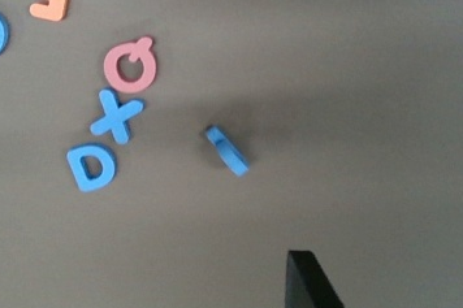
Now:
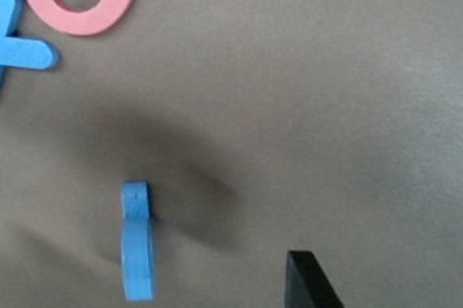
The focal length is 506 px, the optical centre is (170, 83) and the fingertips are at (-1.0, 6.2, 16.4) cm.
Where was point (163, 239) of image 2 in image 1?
[238, 142]
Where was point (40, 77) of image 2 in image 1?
[142, 114]
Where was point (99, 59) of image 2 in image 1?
[160, 91]
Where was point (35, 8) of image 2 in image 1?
[121, 89]
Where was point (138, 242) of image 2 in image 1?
[227, 150]
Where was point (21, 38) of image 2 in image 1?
[124, 104]
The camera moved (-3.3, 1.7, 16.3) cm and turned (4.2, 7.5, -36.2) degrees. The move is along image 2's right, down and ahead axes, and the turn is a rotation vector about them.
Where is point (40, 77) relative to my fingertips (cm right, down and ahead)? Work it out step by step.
Match in image 1: (142, 114)
Lens distortion: small
With the camera's turn undone = (142, 114) rotated by (-4.2, -7.5, 36.2) degrees = (54, 106)
Disparity in y = 106 - 77 = 29 px
Pixels from centre = 106 - 83 = 23 px
Depth = (focal length × move down - pixels from centre × move ahead) / disparity = (506 × 1.7 - 23 × 16.3) / 29 = (860.2 - 374.9) / 29 = 485.3 / 29 = 16.7 cm
Right of the camera = (x - centre x) × depth / focal length = (40 - 170) × 16.7 / 506 = -4.3 cm
Down from the camera = (y - centre y) × depth / focal length = (77 - 83) × 16.7 / 506 = -0.2 cm
From the fingertips = (right, down, depth) - fingertips = (-4.3, -0.2, 16.7) - (-1.0, 6.2, 16.4) = (-3.3, -6.4, 0.3) cm
Between the fingers? no
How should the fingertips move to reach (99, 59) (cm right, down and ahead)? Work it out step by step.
Match in image 1: (160, 91)
Lens distortion: small
With the camera's turn undone = (160, 91) rotated by (-4.2, -7.5, 36.2) degrees = (83, 98)
Disparity in y = 98 - 59 = 39 px
Pixels from centre = 98 - 83 = 15 px
Depth = (focal length × move down - pixels from centre × move ahead) / disparity = (506 × 1.7 - 15 × 16.3) / 39 = (860.2 - 244.5) / 39 = 615.7 / 39 = 15.8 cm
Right of the camera = (x - centre x) × depth / focal length = (99 - 170) × 15.8 / 506 = -2.2 cm
Down from the camera = (y - centre y) × depth / focal length = (59 - 83) × 15.8 / 506 = -0.7 cm
From the fingertips = (right, down, depth) - fingertips = (-2.2, -0.7, 15.8) - (-1.0, 6.2, 16.4) = (-1.2, -6.9, -0.6) cm
Between the fingers? no
